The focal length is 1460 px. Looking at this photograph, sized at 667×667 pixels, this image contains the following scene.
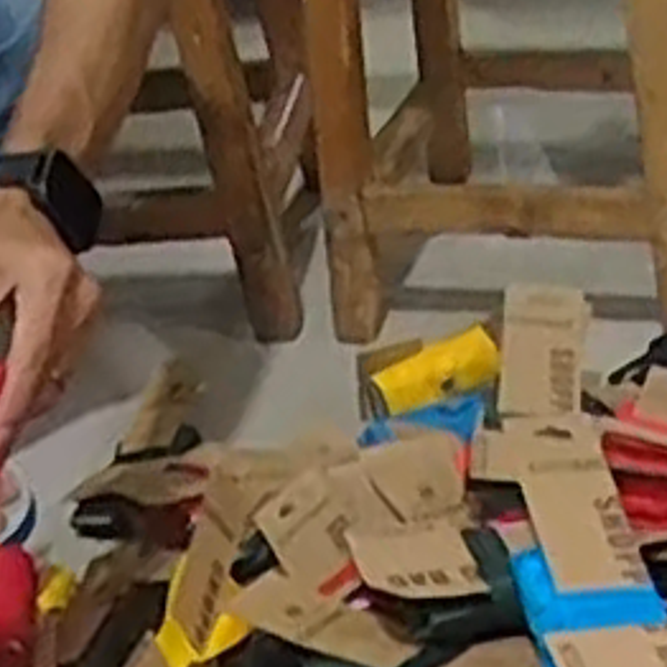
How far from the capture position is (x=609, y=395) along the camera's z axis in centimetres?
101.6

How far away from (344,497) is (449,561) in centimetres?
14.4

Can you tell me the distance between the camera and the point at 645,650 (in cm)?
60.0

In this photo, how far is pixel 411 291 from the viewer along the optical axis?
1.28 m

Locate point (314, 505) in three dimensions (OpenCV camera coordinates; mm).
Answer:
(-10, 94, 824)

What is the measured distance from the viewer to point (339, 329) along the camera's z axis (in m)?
1.19

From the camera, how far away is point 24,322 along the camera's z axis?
0.69 meters

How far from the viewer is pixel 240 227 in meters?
1.16

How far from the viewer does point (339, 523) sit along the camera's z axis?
0.80 m

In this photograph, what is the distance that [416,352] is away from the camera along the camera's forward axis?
41.22 inches

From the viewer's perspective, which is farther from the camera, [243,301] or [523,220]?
[243,301]

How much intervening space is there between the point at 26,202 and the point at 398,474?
237 millimetres

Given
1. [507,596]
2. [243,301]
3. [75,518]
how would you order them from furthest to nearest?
[243,301] → [75,518] → [507,596]

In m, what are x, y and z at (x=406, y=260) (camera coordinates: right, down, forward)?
(0.064, -0.064, 1.299)

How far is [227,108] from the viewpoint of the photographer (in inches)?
43.85

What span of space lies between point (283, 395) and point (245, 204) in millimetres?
169

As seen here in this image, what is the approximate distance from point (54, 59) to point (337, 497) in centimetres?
28.4

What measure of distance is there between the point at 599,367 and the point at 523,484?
0.44 meters

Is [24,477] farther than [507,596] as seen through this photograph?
Yes

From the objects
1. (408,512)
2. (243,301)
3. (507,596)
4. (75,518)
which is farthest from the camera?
(243,301)

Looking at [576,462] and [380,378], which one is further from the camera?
[380,378]

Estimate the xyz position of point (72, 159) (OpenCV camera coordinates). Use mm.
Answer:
(-140, -95, 801)

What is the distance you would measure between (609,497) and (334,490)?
0.680 feet
